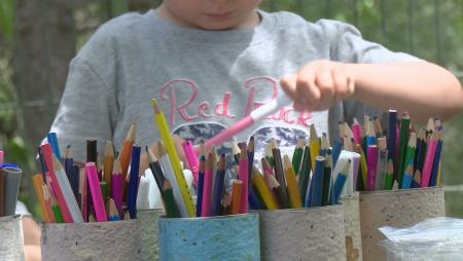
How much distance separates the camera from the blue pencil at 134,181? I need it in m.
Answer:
1.48
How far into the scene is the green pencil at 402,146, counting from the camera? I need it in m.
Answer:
1.60
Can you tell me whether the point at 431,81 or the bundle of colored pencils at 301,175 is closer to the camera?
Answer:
bundle of colored pencils at 301,175
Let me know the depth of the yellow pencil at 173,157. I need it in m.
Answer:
1.45
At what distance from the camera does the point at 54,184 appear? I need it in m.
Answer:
1.44
